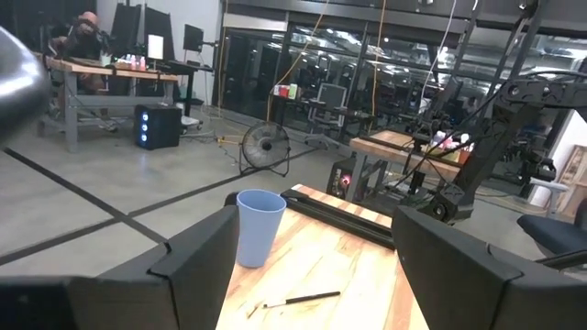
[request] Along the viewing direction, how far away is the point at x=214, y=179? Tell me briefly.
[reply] Roughly 304 cm from the viewpoint.
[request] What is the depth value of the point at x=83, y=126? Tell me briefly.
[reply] The camera is 367 cm from the point at x=83, y=126.
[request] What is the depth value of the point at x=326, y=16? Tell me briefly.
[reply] 470 cm.
